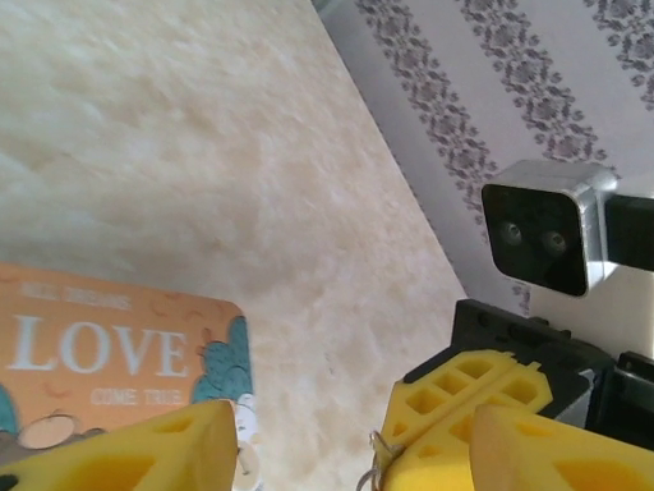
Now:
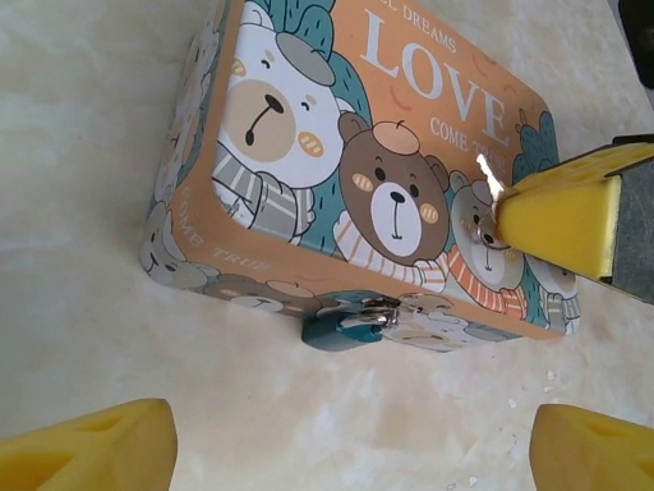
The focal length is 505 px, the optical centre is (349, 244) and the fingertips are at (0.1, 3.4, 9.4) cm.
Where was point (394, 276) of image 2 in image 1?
out of view
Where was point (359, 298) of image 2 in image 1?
out of view
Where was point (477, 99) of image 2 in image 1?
[151, 344]
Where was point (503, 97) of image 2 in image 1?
[185, 327]
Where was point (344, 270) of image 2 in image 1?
out of view
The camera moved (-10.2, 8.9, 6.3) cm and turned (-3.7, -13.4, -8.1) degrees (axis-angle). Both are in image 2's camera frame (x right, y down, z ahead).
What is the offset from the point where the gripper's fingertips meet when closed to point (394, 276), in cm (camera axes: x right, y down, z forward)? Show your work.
Same point in image 1: out of view, so can't triangulate
Depth by eye: about 15.8 cm
Right of the camera = (x - centre x) * depth / focal length = (394 - 349) * 15.8 / 505 = 1.4 cm
Down from the camera = (y - centre y) * depth / focal length = (276 - 244) * 15.8 / 505 = 1.0 cm
From the fingertips = (right, down, depth) - fingertips = (1.4, 1.0, 15.8) - (0.1, 3.4, 9.4) = (1.3, -2.4, 6.4) cm
Is that point where the fingertips would close? no
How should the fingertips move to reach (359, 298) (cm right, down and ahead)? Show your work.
Same point in image 1: out of view, so can't triangulate
Depth by eye: about 17.9 cm
Right of the camera = (x - centre x) * depth / focal length = (359 - 349) * 17.9 / 505 = 0.4 cm
Down from the camera = (y - centre y) * depth / focal length = (298 - 244) * 17.9 / 505 = 1.9 cm
From the fingertips = (right, down, depth) - fingertips = (0.4, 1.9, 17.9) - (0.1, 3.4, 9.4) = (0.3, -1.5, 8.5) cm
Is that point where the fingertips would close? no
